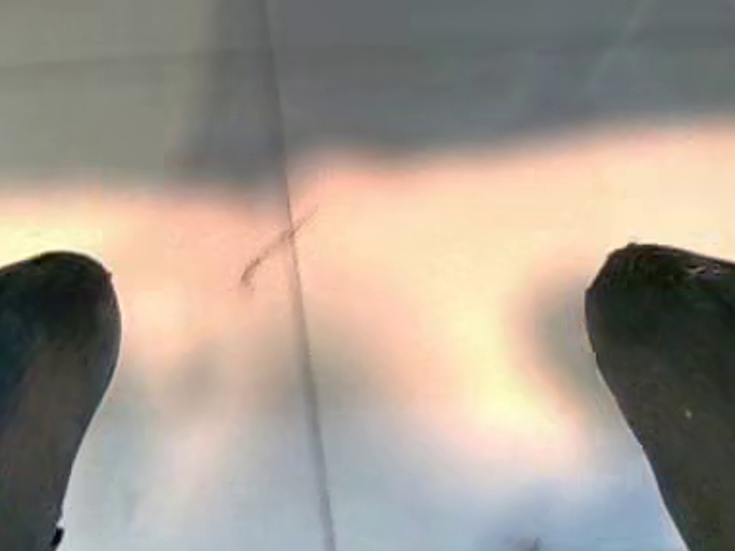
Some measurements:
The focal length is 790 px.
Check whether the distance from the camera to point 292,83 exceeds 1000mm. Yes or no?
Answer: no
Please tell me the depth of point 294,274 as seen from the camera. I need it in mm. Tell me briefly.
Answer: Looking through the camera, point 294,274 is about 751mm away.
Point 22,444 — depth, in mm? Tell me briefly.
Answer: Point 22,444 is at a depth of 69mm.
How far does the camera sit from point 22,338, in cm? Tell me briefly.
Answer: From the viewpoint of this photo, point 22,338 is 7.2cm away.
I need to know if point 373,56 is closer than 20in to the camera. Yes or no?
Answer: no
